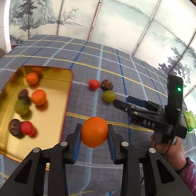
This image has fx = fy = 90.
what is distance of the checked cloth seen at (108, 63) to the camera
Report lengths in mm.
approx. 412 millimeters
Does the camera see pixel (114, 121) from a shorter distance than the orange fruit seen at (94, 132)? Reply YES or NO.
NO
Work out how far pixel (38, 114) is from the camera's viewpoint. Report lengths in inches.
approx. 7.2 inches
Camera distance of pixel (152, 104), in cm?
approx. 21.0 centimeters
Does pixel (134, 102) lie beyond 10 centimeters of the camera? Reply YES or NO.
YES
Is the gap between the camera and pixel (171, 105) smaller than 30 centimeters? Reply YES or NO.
YES
